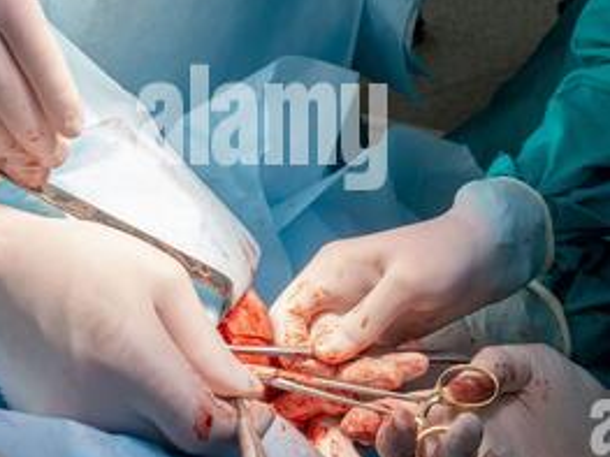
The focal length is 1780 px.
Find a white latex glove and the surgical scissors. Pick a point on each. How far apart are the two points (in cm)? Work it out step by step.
White latex glove: pixel (418, 272), depth ≈ 91.8 cm
Surgical scissors: pixel (400, 395), depth ≈ 86.7 cm
Gap in the image plane ≈ 5.8 cm
Depth gap = 91.8 - 86.7 = 5.1 cm
Straight-line distance = √(gap in the image plane² + depth gap²) = √(5.8² + 5.1²) = 7.7 cm
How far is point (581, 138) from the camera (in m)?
0.974
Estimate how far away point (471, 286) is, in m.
0.940
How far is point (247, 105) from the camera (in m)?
0.962
